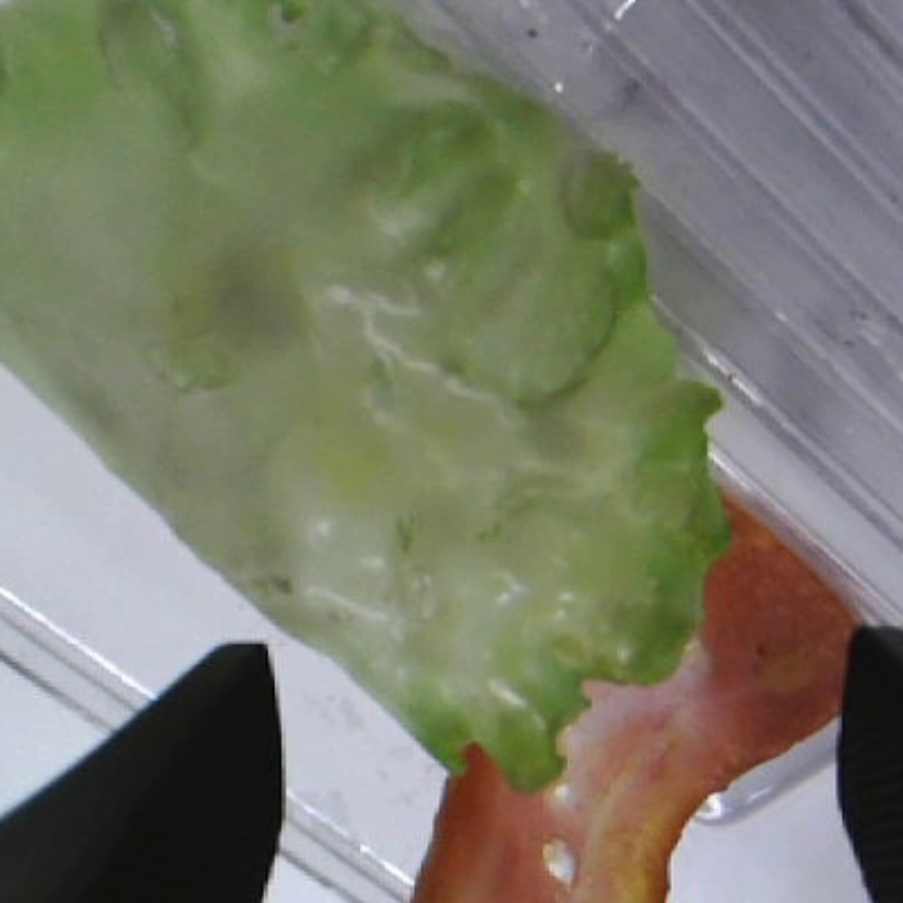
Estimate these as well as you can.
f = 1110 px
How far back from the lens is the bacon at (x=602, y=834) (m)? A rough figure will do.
0.18 metres.
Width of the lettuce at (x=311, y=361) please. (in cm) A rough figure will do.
7 centimetres.
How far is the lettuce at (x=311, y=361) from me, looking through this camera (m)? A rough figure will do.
0.13 metres.
